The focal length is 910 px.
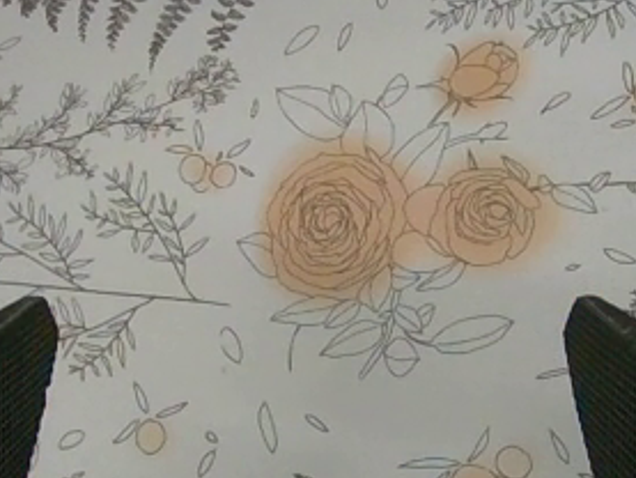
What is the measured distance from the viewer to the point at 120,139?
0.278m

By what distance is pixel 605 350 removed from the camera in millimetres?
131

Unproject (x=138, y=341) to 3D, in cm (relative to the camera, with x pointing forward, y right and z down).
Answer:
(25.8, -5.1, 2.9)

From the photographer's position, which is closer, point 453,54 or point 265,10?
point 453,54

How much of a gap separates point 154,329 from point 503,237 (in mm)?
101

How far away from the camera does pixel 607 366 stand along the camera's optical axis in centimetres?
13.0

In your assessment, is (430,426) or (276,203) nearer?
(430,426)

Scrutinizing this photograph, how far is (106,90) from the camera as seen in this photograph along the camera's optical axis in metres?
0.285

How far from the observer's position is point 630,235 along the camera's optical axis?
21.7 cm

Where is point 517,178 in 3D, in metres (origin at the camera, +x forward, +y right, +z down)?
(0.231, 0.051, -0.016)

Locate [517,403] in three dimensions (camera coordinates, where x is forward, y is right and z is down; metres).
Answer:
(0.217, 0.048, 0.039)

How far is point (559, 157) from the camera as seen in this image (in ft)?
0.749

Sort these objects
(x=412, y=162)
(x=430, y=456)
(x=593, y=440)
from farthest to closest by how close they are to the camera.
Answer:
(x=412, y=162) > (x=430, y=456) > (x=593, y=440)

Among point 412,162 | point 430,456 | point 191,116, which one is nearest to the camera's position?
point 430,456

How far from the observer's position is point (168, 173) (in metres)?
0.269

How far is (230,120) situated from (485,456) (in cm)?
11.9

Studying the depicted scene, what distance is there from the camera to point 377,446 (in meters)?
0.226

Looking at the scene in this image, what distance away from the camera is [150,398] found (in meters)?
0.252

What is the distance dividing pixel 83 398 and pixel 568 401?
134 millimetres

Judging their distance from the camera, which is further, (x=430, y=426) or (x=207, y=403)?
(x=207, y=403)

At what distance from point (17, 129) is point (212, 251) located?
0.287ft

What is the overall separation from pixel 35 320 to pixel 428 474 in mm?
115

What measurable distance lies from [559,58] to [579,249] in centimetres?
5.2
